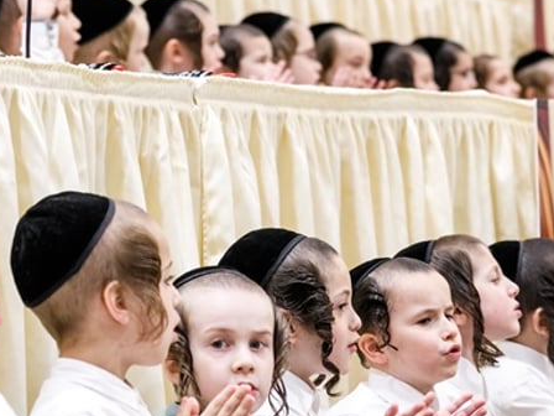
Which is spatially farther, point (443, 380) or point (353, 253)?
point (353, 253)

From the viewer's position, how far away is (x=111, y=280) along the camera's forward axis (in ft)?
10.5

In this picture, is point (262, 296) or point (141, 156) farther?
point (141, 156)

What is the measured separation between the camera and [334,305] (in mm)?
3772

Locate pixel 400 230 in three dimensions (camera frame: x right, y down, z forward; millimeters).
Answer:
(321, 59, 5003)

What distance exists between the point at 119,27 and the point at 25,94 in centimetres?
180

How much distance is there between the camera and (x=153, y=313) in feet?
10.5

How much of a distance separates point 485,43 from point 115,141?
15.6ft

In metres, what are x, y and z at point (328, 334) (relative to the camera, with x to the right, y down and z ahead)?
(0.10, 0.25, 3.75)

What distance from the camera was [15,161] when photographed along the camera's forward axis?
391cm

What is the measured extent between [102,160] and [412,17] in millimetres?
4301

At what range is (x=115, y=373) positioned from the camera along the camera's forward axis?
10.5ft

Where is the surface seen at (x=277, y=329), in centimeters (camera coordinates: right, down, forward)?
(0, 23, 365)

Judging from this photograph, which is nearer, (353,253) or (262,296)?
(262,296)

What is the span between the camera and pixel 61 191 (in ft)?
12.7

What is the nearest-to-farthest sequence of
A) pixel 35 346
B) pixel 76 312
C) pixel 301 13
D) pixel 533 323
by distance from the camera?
pixel 76 312 → pixel 35 346 → pixel 533 323 → pixel 301 13

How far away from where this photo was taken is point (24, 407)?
378cm

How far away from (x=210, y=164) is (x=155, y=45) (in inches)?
63.7

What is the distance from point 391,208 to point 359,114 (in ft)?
0.86

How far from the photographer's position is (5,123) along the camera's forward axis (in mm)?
3881

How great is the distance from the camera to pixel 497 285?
445 centimetres

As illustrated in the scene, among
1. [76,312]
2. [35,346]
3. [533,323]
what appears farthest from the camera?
[533,323]

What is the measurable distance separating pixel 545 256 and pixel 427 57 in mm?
2184
